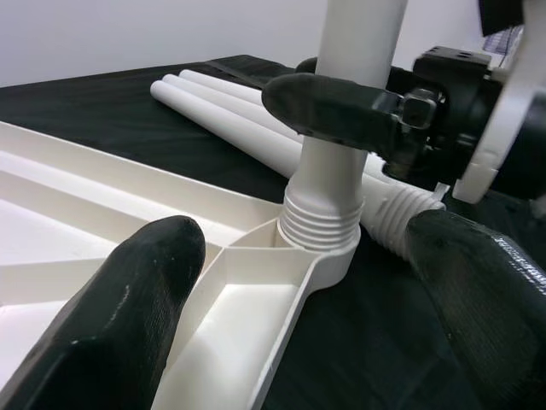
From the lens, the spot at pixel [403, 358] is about 201 millimetres away.
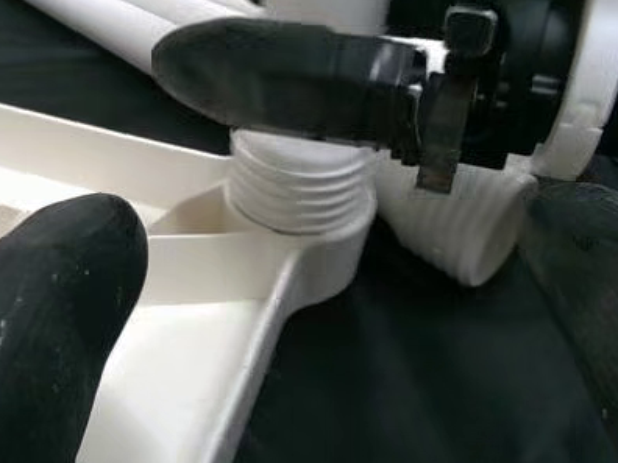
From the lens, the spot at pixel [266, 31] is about 130 millimetres away.
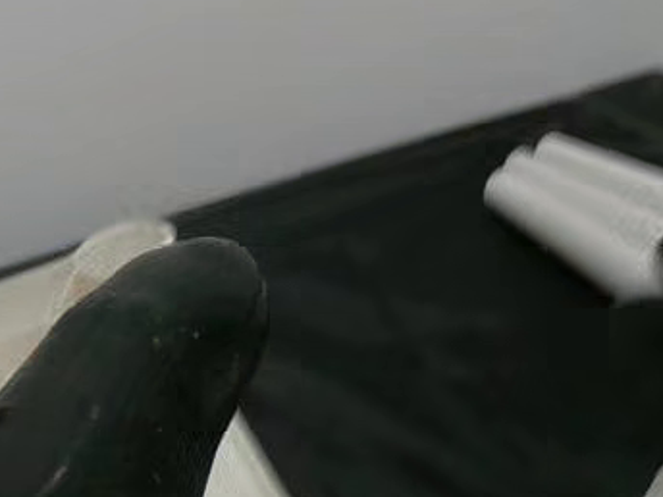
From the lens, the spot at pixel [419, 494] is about 348 millimetres away.
